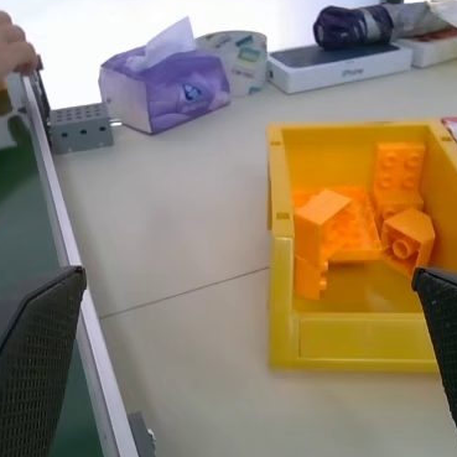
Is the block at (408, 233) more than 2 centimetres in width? Yes
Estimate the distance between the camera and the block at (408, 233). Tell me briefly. I'd say 29.6 centimetres.
